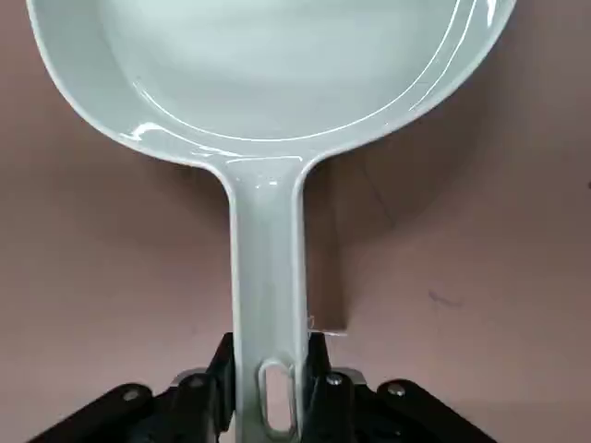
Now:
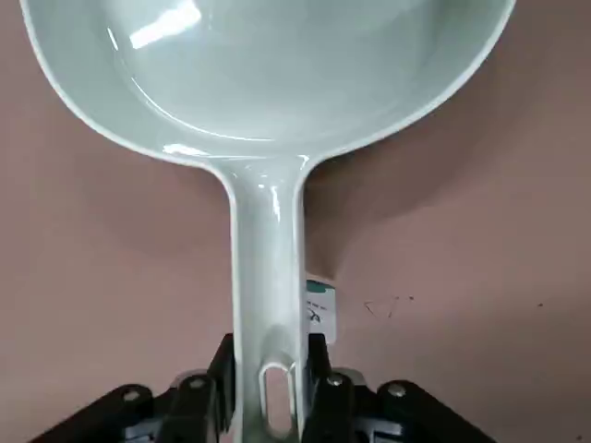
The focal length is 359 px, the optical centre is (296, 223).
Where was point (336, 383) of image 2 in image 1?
on the gripper
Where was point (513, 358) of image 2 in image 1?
[536, 49]
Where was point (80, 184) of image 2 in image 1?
out of view
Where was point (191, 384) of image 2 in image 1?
on the gripper
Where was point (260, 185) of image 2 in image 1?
moved
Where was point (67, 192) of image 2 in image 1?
out of view
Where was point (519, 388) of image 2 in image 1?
[533, 96]
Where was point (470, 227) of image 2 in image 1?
out of view
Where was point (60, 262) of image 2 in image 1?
out of view
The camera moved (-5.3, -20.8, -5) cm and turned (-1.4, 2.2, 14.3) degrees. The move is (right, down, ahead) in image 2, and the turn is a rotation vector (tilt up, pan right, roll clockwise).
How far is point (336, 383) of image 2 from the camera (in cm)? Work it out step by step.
Same point in image 1: it moves with the camera, so can't triangulate
Estimated depth ≈ 10.5 cm
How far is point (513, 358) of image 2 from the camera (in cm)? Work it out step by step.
Same point in image 1: (536, 49)
Lens distortion: small
Corrected for the turn = (536, 49) rotated by (1.4, -2.2, -14.3) degrees = (469, -10)
Parallax in y = -10 − 358 = -368 px
Pixels from centre = -10 − 223 = -233 px
Depth = (focal length × move down − pixels from centre × move ahead) ÷ parallax = (359 × (-20.8) − (-233) × (-5)) ÷ (-368) = (-7467.2 − 1165) ÷ (-368) = -8632.2 ÷ (-368) = 23.5 cm
